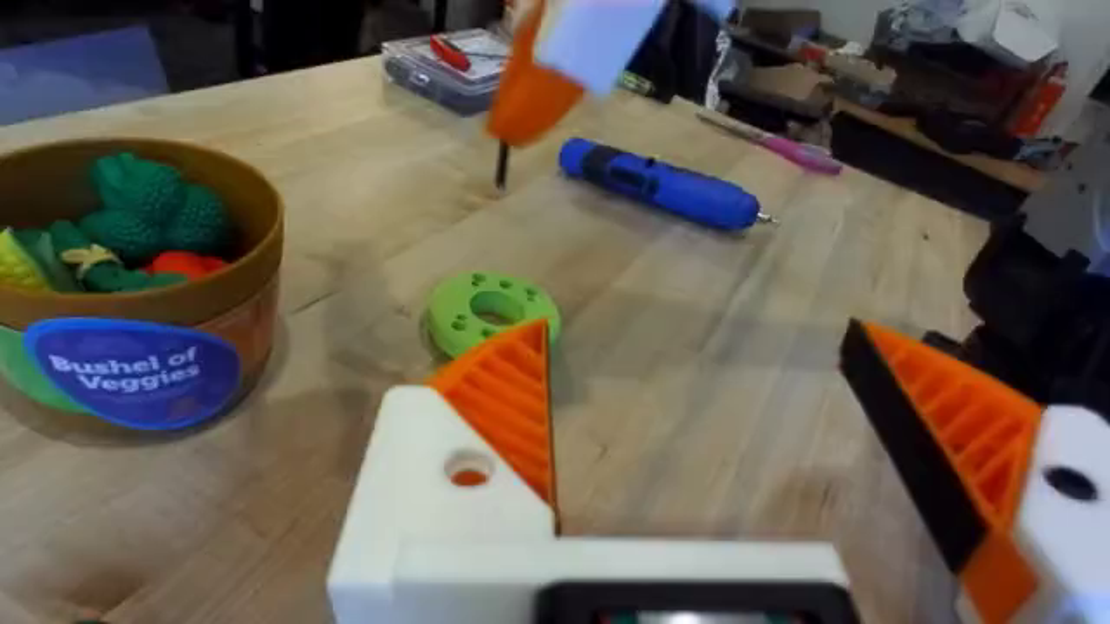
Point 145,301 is 9.4 centimeters above the table.
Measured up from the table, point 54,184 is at 8.0 centimeters.
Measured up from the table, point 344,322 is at 0.0 centimeters.
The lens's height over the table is 27.3 centimeters.
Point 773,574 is 21.6 centimeters above the table.
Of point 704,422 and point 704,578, point 704,578 is higher.
